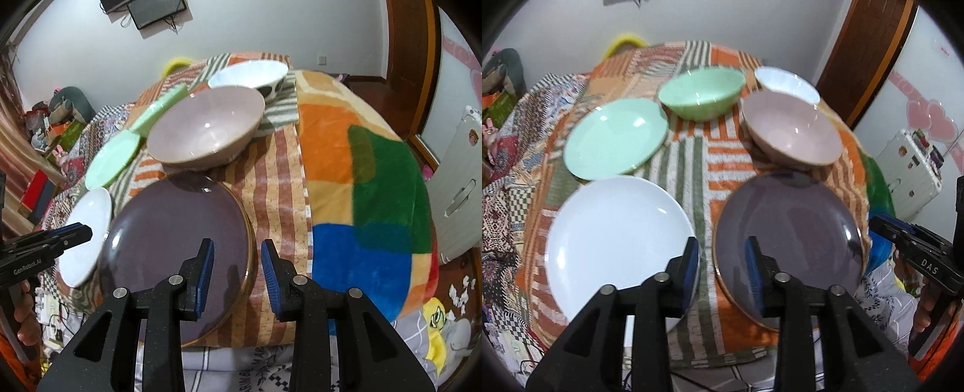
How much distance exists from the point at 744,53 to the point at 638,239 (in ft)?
2.74

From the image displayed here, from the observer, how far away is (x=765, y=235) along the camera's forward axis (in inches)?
7.56

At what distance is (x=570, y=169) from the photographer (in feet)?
0.65

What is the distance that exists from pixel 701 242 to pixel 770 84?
1.181 feet

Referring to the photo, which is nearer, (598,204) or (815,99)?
(598,204)

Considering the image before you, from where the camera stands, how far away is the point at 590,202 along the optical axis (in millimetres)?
185

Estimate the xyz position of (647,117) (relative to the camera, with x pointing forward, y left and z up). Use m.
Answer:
(0.280, 0.131, 0.132)

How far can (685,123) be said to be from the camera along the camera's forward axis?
283mm

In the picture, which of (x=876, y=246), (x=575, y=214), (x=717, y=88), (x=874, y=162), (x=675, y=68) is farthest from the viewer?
(x=675, y=68)

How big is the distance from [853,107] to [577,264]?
2.26 m

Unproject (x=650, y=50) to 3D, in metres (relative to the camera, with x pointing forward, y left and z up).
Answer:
(0.516, 0.287, 0.563)

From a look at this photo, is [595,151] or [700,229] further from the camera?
[595,151]

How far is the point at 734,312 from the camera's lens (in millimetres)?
153

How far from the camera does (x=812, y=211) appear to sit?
214 mm

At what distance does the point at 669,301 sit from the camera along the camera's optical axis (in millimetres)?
65

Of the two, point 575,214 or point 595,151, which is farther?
point 595,151

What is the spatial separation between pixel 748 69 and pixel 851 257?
0.61 metres

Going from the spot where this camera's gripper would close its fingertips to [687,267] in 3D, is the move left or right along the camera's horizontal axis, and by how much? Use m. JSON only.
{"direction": "left", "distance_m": 0.018}

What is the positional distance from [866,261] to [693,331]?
0.26 meters

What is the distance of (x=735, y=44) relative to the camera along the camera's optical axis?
1.23 meters

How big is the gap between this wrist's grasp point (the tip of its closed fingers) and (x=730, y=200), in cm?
7.5

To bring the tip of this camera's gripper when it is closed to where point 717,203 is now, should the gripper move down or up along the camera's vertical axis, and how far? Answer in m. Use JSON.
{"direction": "up", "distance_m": 0.025}

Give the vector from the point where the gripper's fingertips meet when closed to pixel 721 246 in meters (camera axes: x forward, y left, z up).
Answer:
(0.042, 0.003, -0.014)

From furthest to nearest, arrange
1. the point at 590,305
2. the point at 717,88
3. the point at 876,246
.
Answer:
the point at 717,88, the point at 876,246, the point at 590,305

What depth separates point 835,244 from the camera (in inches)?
7.65

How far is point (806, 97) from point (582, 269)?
0.48 m

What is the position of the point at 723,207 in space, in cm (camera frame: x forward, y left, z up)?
(19.4, 0.1, -1.3)
